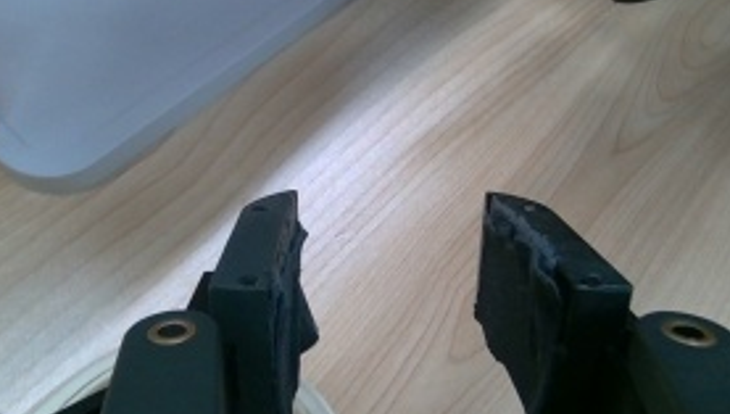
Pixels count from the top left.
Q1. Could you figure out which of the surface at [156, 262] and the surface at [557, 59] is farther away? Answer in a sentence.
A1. In this photo, of the surface at [156, 262] and the surface at [557, 59], the more distant one is the surface at [557, 59].

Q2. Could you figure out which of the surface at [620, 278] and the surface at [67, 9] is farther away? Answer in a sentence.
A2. In this photo, of the surface at [620, 278] and the surface at [67, 9], the more distant one is the surface at [67, 9].

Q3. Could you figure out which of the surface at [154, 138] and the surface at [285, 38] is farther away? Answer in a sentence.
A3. In this photo, of the surface at [154, 138] and the surface at [285, 38], the more distant one is the surface at [285, 38].

